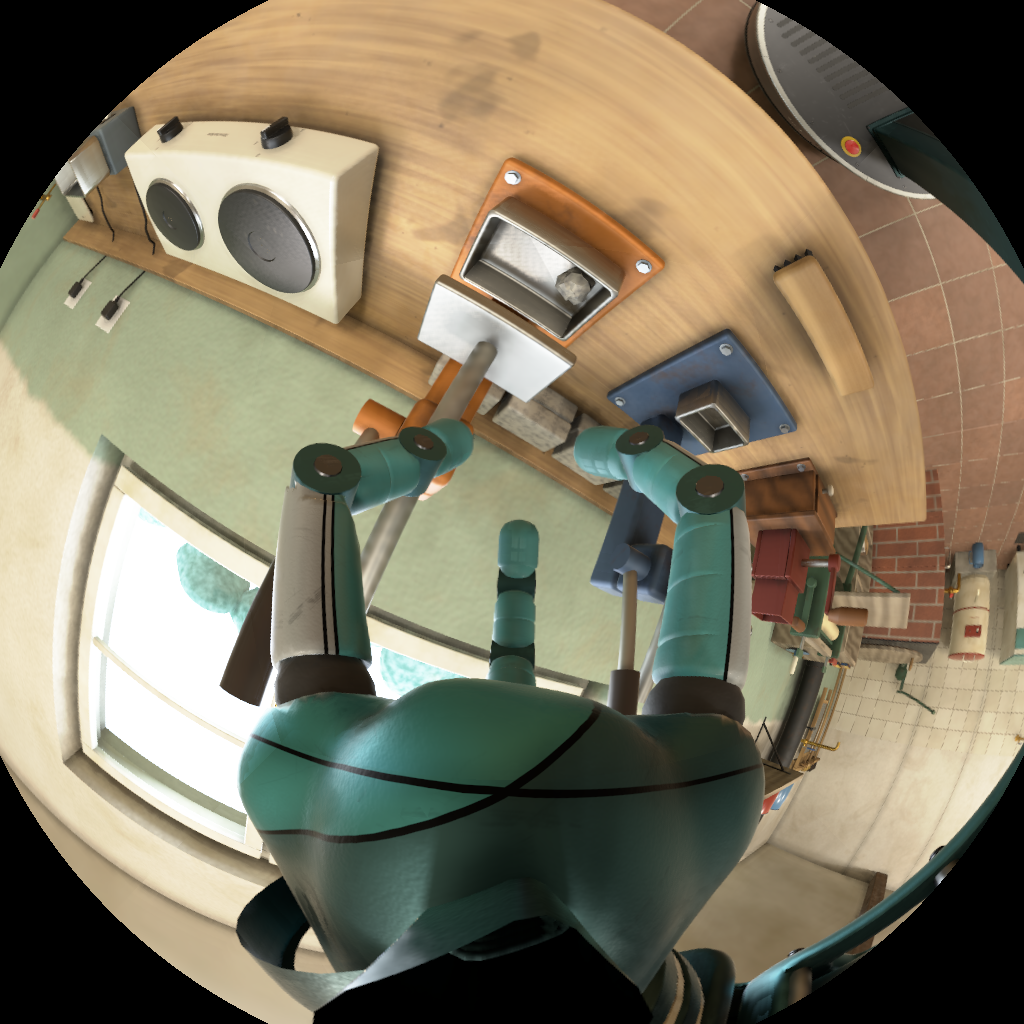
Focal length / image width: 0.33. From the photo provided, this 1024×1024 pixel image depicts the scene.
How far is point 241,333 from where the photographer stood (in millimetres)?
417

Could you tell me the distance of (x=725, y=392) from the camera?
12.53 inches

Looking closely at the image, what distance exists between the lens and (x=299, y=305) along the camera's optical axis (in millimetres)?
369

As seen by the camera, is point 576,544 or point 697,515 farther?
point 576,544

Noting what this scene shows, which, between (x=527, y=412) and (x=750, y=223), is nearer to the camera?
(x=750, y=223)

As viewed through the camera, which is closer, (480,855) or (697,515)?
(480,855)

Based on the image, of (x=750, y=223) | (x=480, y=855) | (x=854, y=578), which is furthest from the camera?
(x=854, y=578)

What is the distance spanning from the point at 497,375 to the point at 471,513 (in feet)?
1.072

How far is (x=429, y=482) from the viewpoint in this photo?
111 millimetres

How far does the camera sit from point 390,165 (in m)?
0.201

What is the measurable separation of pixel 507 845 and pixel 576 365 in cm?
47.6

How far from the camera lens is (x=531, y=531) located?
0.152 m

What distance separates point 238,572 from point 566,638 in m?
0.623

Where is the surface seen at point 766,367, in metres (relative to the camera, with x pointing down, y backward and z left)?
(-0.157, -0.276, -0.277)

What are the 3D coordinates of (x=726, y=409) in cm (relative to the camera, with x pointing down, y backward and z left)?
(-11.3, -31.4, -23.7)

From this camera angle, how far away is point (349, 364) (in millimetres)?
492

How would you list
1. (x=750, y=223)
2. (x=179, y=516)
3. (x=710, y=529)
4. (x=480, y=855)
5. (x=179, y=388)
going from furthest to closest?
(x=179, y=516), (x=179, y=388), (x=750, y=223), (x=710, y=529), (x=480, y=855)

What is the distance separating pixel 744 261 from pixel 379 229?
395 millimetres

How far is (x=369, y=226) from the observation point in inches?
11.35

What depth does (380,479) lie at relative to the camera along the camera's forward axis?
87 millimetres

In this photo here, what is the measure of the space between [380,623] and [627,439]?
22.46 inches

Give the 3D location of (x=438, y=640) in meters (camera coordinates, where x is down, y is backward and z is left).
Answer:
(0.251, -0.625, 0.144)

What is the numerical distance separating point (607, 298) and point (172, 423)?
26.54 inches
